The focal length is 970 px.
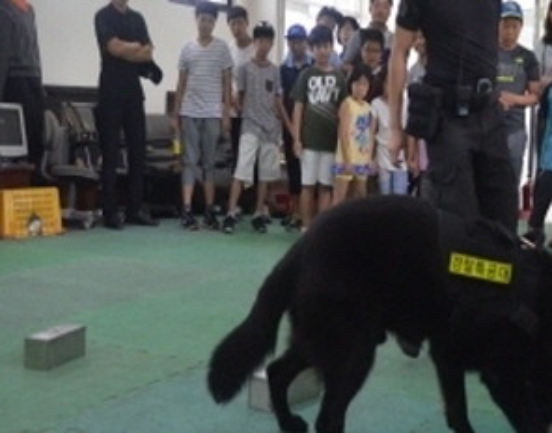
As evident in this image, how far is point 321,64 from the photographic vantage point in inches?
283

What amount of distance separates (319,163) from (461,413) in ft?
14.7

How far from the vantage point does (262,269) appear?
5.97 meters

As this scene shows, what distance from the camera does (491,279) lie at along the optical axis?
2422 millimetres

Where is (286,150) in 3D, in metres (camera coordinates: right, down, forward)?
(0.09, -0.57, 8.27)

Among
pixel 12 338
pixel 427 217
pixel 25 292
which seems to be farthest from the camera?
pixel 25 292

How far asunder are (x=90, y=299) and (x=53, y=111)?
432cm

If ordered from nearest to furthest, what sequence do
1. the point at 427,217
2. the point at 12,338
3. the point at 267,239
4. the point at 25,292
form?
the point at 427,217
the point at 12,338
the point at 25,292
the point at 267,239

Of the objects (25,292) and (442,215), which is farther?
(25,292)

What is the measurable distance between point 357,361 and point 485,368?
338mm

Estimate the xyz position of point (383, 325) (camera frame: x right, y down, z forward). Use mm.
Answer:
(280, 284, 2541)

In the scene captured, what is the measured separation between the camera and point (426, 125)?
3.07m

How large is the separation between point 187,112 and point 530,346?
5.67 metres

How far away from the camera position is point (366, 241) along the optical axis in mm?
2475

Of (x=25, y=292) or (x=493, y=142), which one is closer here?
(x=493, y=142)

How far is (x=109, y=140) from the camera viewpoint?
771cm

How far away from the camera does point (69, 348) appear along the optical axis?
3712mm

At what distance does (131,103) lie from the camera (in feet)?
25.6

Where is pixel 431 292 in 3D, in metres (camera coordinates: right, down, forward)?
(0.39, 0.19, 2.46)

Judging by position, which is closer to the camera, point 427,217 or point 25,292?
point 427,217

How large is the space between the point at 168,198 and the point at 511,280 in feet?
21.6

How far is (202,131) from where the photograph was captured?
7.88 metres

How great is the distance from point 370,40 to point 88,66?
14.6ft
